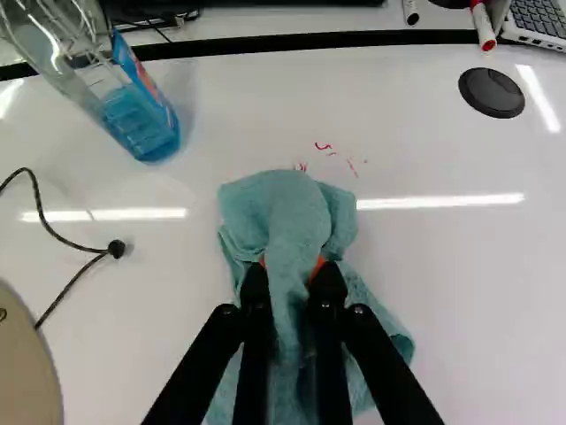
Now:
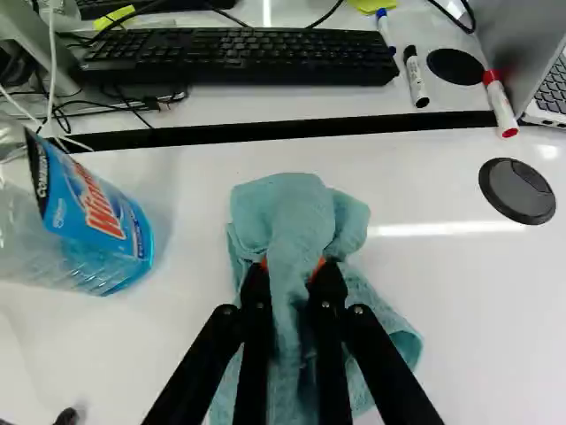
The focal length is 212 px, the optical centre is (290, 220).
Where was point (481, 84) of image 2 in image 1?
[468, 8]
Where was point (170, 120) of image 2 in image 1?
[186, 35]
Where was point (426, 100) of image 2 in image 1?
[416, 16]
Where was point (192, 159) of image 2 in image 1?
[208, 67]
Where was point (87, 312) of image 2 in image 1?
[131, 178]
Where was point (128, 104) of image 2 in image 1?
[149, 22]
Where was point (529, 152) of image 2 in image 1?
[505, 64]
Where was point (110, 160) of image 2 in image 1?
hidden
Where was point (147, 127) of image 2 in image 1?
[166, 41]
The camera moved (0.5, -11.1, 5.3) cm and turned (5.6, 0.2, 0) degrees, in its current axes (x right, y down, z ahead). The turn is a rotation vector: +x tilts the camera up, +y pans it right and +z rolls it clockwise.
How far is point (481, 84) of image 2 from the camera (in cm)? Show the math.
In image 1: (468, 8)
Lens distortion: too large to triangulate
Depth by eye ≈ 30.7 cm
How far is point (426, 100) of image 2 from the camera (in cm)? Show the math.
In image 1: (416, 16)
Lens distortion: too large to triangulate
Depth by eye ≈ 27.7 cm
